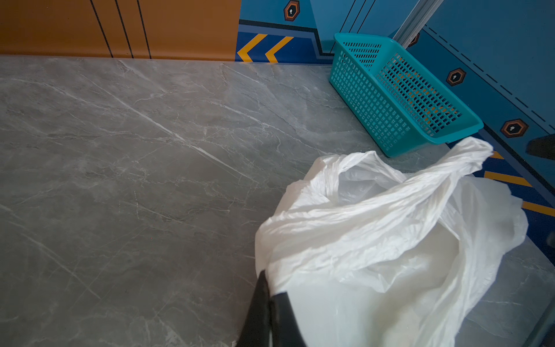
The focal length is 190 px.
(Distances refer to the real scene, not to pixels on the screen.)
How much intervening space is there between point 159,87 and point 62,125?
0.16 m

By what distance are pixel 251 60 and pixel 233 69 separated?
0.324ft

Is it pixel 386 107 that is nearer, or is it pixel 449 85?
pixel 386 107

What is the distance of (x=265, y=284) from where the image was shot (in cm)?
7.9

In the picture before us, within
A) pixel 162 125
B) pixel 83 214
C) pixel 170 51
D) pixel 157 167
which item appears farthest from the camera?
pixel 170 51

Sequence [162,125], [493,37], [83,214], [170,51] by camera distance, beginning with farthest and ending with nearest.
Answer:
[493,37] → [170,51] → [162,125] → [83,214]

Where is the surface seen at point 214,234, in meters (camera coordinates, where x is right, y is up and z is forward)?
(-0.083, -0.086, 0.281)

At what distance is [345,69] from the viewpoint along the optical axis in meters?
0.50

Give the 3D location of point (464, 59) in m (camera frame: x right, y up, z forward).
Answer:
(0.564, 0.305, 0.567)

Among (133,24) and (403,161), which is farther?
(403,161)

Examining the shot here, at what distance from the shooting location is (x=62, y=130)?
0.29 meters

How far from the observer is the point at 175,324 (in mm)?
221

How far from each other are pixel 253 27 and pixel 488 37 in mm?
631

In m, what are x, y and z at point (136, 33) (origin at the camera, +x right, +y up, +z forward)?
(-0.283, 0.269, 0.406)

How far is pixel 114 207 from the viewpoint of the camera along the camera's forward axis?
26.2 cm

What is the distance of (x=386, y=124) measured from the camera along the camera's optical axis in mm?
441

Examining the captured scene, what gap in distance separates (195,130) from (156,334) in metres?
0.28

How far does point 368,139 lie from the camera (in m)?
0.49

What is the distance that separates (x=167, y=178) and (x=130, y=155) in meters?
0.07

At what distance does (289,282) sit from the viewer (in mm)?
85

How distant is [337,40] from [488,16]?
0.42 meters

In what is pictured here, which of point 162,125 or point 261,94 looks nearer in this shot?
point 162,125

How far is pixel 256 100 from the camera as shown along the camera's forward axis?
45.0 cm
